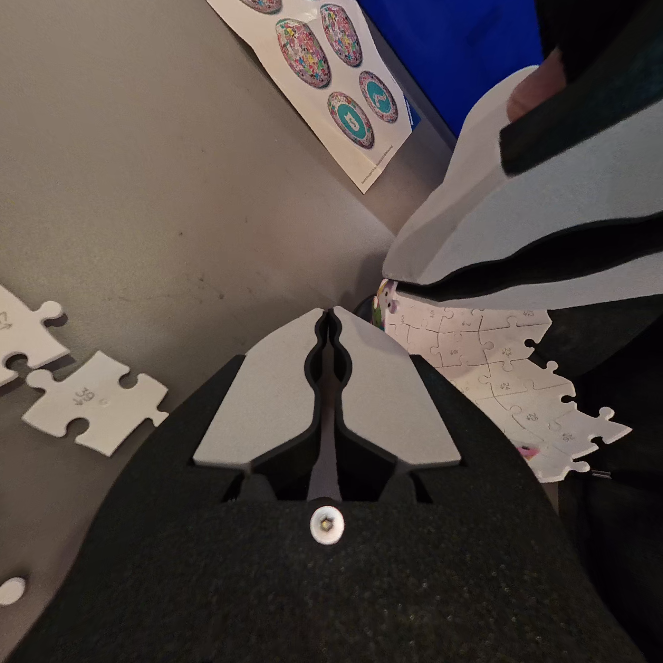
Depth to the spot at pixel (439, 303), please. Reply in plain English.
The camera is separated from the spot at pixel (439, 303) by 10.1 centimeters.
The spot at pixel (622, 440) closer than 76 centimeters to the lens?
Yep
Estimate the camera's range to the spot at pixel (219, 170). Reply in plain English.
The range from the camera to the spot at pixel (219, 170) is 14.0 centimeters.
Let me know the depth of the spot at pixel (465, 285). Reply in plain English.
The spot at pixel (465, 285) lies at roughly 9.5 centimeters from the camera.
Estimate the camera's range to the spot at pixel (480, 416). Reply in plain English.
Relative to the camera, the spot at pixel (480, 416) sits at a depth of 7.3 centimeters.
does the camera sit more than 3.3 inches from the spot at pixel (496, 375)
Yep
